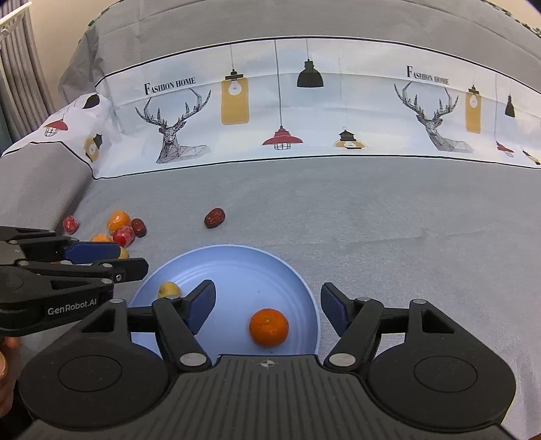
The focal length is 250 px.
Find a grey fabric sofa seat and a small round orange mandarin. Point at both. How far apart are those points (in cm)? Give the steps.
Grey fabric sofa seat: at (389, 237), depth ~ 30.8 cm
Small round orange mandarin: at (269, 327), depth ~ 21.8 cm
Gap across the image ~ 17.7 cm
Depth gap = 30.8 - 21.8 = 9.0 cm
Total distance = sqrt(gap across the image**2 + depth gap**2) = sqrt(17.7**2 + 9.0**2) = 19.9 cm
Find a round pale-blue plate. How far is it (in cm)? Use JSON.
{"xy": [306, 288], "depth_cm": 24.6}
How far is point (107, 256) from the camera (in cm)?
19.8
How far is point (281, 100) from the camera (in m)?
0.51
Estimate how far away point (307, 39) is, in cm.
43.9
